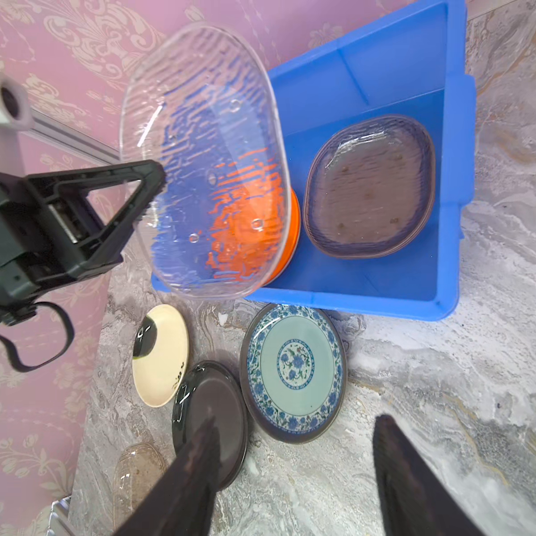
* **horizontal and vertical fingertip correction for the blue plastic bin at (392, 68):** right by 10 centimetres and up by 12 centimetres
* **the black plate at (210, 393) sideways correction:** left by 12 centimetres
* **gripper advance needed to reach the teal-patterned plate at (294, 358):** 22 centimetres
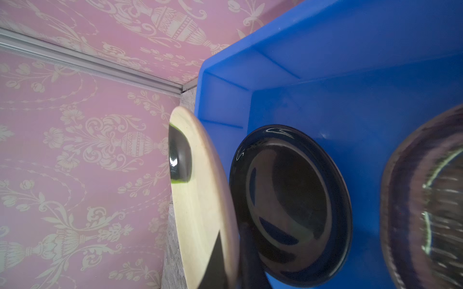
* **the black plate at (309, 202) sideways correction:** right by 8 centimetres
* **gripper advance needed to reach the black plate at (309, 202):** 6 centimetres
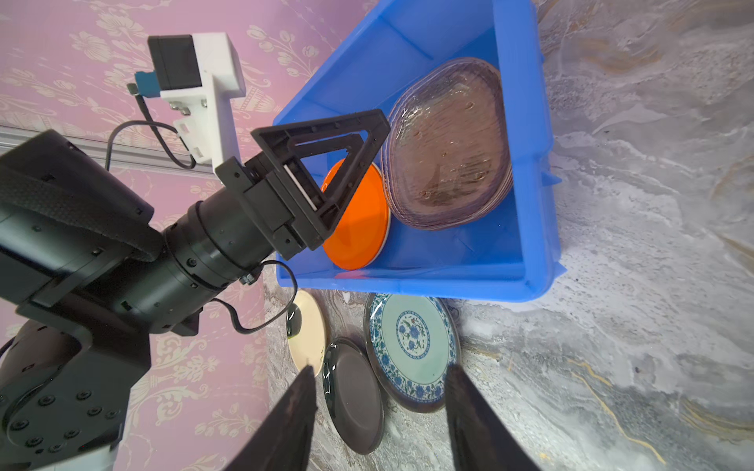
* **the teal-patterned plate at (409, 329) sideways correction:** right by 4 centimetres
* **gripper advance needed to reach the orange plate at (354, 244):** 27 centimetres
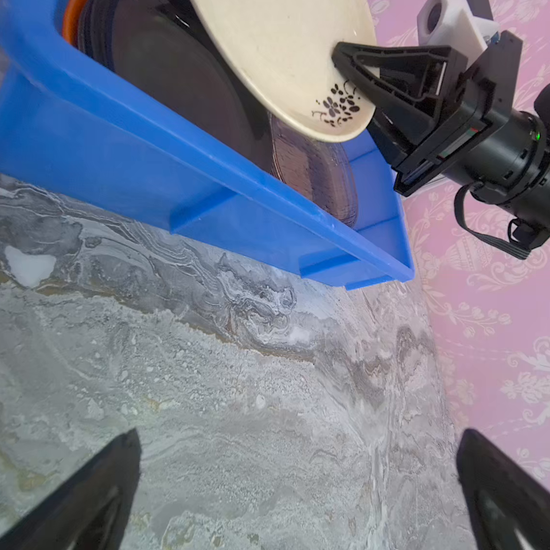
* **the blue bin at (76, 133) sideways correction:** left by 9 centimetres
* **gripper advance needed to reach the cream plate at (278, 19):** 18 centimetres
